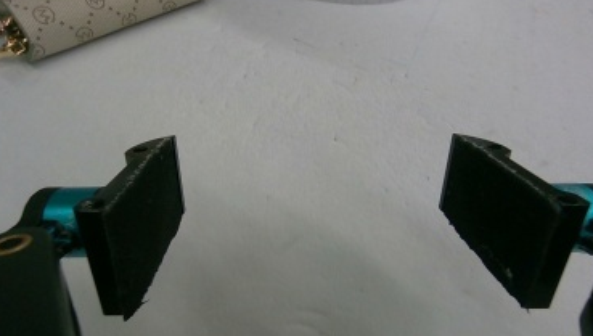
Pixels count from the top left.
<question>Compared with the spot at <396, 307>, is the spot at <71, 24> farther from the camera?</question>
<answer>Yep</answer>
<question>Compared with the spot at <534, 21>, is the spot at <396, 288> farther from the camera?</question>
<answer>Nope</answer>
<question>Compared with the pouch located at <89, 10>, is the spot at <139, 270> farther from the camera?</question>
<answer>Nope</answer>
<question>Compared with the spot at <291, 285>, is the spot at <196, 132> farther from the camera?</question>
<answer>Yep</answer>
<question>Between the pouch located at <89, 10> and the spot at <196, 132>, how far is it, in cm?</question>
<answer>About 8.5 cm</answer>
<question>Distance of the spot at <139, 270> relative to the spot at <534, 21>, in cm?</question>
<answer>About 28.0 cm</answer>
